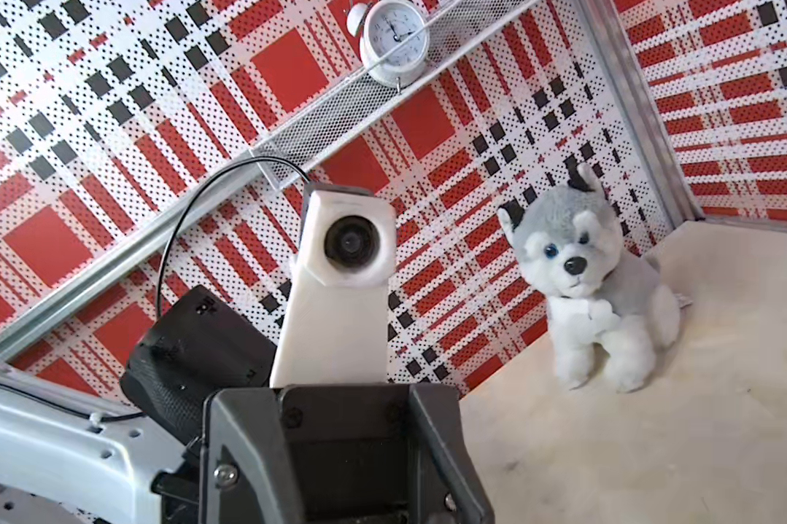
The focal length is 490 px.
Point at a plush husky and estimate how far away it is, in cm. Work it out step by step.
Pixel: (615, 308)
Edges: (551, 187), (643, 383)
Apparent size = sqrt((643 - 551)^2 + (383 - 187)^2) = 217 px
Real size: about 22.0 cm
Distance from the camera = focal length * real size / apparent size = 490 * 22.0 / 217 = 49.7 cm
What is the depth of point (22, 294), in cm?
62.2
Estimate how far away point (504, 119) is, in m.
0.72
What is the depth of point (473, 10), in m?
0.65
